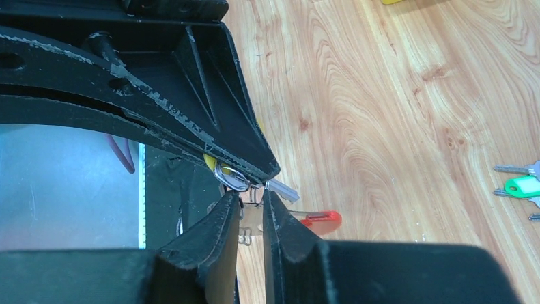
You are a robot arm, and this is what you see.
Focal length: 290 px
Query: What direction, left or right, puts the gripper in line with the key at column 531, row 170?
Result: right
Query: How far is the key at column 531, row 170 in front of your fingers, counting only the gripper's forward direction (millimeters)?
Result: around 101 millimeters
